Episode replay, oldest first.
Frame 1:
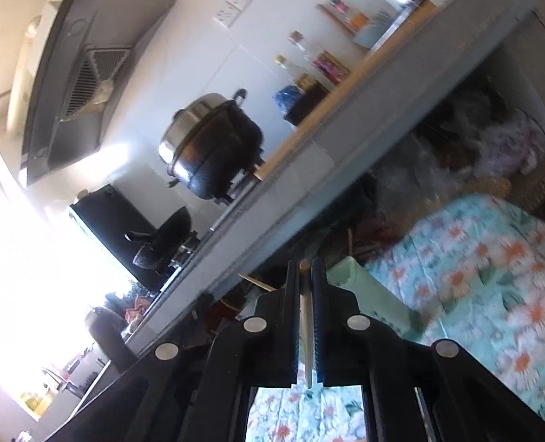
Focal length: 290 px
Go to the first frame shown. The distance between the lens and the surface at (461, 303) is 299 mm.
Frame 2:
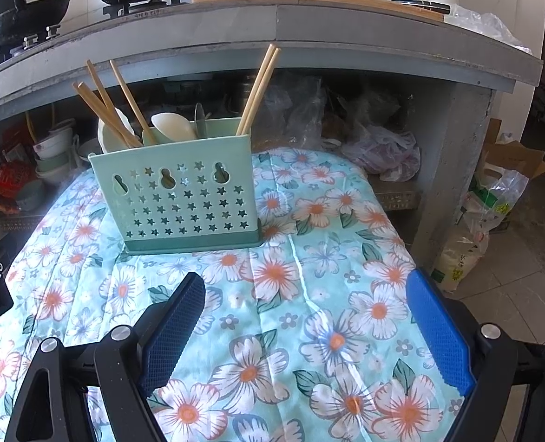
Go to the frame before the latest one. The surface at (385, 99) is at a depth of 375 mm.
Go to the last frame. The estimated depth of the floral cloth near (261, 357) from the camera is 237 mm.
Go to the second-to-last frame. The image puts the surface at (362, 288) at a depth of 324 mm.
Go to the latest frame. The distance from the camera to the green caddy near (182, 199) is 307 mm.
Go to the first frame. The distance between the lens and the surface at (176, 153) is 717 mm.
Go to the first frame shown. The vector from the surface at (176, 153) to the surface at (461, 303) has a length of 709 mm.
